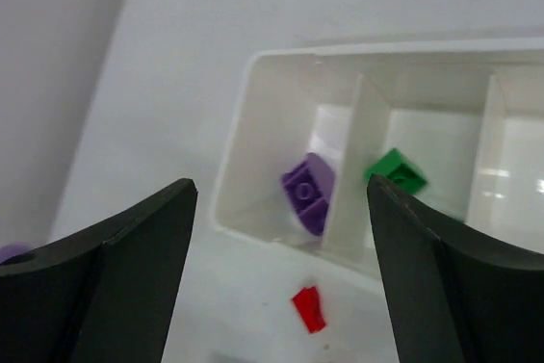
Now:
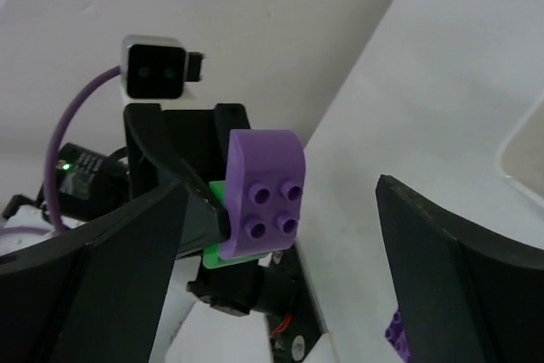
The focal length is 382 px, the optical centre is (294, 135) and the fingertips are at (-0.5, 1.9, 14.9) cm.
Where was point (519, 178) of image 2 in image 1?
[232, 226]
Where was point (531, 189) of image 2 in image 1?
[241, 232]
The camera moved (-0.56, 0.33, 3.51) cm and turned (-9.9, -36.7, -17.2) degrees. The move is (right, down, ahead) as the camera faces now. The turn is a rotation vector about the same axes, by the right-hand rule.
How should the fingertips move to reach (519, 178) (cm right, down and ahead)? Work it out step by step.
Match in image 1: (232, 226)
Lens distortion: too large to triangulate
Depth ≈ 22.9 cm
Right of the camera ≈ 13.7 cm
Down from the camera ≈ 2.6 cm
Offset = (right, down, depth) - fingertips = (13.7, 2.6, 22.9) - (-0.5, 1.9, 14.9) = (14.2, 0.7, 8.0) cm
Between the fingers? no
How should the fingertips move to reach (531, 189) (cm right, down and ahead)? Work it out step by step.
Match in image 1: (241, 232)
Lens distortion: too large to triangulate
Depth ≈ 21.6 cm
Right of the camera ≈ 13.6 cm
Down from the camera ≈ 3.1 cm
Offset = (right, down, depth) - fingertips = (13.6, 3.1, 21.6) - (-0.5, 1.9, 14.9) = (14.1, 1.2, 6.7) cm
Between the fingers? no
